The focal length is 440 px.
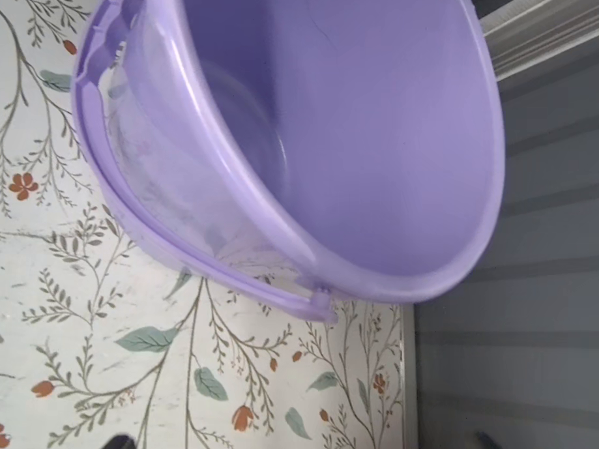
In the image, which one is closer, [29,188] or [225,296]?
[29,188]

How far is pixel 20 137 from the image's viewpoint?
257mm

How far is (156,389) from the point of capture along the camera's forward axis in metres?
0.28

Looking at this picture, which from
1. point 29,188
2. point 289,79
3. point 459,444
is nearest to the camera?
point 29,188

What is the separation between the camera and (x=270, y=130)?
1.203 ft

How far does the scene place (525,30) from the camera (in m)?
0.41

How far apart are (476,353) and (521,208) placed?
135 millimetres

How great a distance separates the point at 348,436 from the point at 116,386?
0.20 meters

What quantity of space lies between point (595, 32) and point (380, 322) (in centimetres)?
30.6

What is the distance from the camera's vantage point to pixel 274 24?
30.2 centimetres

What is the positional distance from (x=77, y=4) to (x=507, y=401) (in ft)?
1.48

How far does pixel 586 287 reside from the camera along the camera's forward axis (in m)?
0.36

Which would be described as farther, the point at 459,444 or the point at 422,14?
the point at 459,444

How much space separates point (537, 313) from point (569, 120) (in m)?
0.16

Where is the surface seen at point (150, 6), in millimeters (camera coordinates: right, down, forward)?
(-45, -61, 129)

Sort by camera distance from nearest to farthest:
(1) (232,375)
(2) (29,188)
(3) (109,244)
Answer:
(2) (29,188) → (3) (109,244) → (1) (232,375)

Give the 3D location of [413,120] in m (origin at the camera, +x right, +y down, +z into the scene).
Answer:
(0.074, -0.063, 0.284)

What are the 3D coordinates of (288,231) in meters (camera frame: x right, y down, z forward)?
(-0.003, 0.002, 0.137)

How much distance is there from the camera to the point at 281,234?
138mm

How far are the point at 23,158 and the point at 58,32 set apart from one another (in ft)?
0.27

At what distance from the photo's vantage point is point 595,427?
1.104 feet

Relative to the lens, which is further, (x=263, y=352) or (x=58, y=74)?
(x=263, y=352)

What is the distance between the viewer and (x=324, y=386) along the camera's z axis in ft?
1.19
